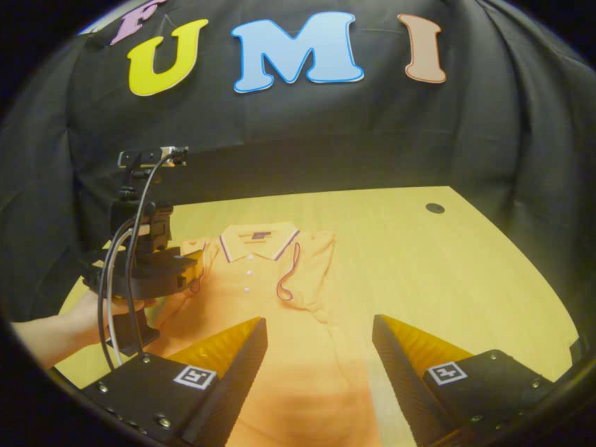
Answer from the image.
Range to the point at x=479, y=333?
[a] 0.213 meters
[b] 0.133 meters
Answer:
a
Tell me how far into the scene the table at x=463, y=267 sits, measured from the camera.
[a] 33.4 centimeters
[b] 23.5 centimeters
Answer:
a
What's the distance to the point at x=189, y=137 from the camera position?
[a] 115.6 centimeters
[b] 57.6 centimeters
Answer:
b
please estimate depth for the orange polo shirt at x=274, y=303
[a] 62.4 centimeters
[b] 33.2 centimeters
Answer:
b
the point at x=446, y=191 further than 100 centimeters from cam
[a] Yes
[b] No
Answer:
b
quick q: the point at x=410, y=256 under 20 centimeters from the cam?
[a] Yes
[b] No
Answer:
b
